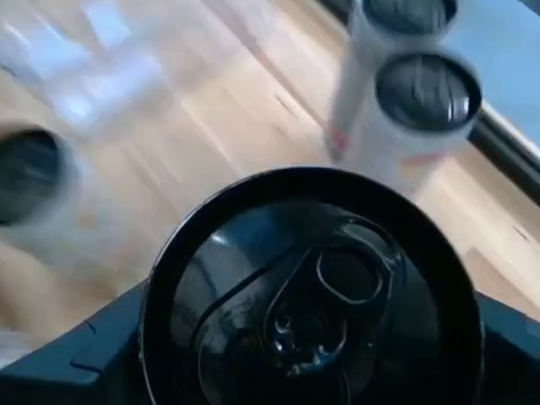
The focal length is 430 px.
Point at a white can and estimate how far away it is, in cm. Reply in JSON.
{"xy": [39, 201], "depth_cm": 20.2}
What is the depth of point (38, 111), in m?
0.405
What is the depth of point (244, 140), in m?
0.391
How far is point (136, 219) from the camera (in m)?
0.362
